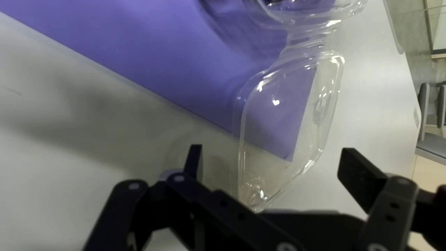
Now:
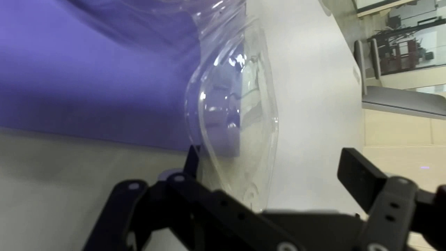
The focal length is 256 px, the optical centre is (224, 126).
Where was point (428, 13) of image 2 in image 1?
out of view
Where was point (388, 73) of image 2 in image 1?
out of view
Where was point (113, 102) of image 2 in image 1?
[211, 89]
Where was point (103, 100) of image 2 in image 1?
[205, 86]
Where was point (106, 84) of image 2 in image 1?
[210, 74]
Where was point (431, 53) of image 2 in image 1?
out of view
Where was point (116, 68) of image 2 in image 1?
[219, 63]
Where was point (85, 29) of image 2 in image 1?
[207, 29]
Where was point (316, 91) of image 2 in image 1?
[372, 123]
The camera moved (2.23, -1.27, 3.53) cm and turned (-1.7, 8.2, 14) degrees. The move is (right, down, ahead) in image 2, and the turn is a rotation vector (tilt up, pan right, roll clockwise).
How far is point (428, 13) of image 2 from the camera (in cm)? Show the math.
In image 1: out of view, so can't triangulate
Estimated depth ~ 426.3 cm
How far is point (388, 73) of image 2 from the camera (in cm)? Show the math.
In image 1: out of view, so can't triangulate
Estimated depth ~ 470.0 cm
